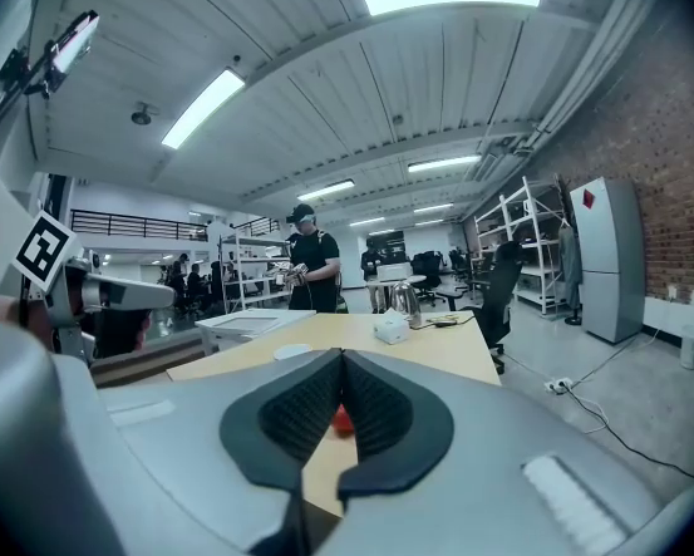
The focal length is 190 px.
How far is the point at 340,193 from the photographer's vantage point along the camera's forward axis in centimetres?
432.7

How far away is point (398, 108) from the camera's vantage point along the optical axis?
5.607 feet

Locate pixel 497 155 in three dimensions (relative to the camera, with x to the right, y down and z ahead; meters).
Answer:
(2.611, -2.032, 2.331)

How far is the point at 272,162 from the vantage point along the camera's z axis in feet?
8.475

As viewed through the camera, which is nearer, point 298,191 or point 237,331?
point 237,331

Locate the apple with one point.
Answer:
[341, 418]

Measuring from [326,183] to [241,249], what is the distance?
218.4 centimetres

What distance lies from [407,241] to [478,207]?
2241 millimetres

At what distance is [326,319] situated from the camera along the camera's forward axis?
1194mm

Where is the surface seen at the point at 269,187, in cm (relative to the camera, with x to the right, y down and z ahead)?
(-155.7, -177.3, 333.9)

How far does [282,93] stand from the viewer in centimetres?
132.9

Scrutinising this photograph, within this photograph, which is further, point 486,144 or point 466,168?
point 466,168

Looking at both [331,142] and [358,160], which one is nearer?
[331,142]

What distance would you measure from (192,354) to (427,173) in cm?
533.4

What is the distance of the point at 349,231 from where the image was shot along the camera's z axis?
573.5 cm

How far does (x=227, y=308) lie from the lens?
335.0cm

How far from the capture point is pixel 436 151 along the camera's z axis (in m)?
2.663

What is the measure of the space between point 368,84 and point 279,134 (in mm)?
1285
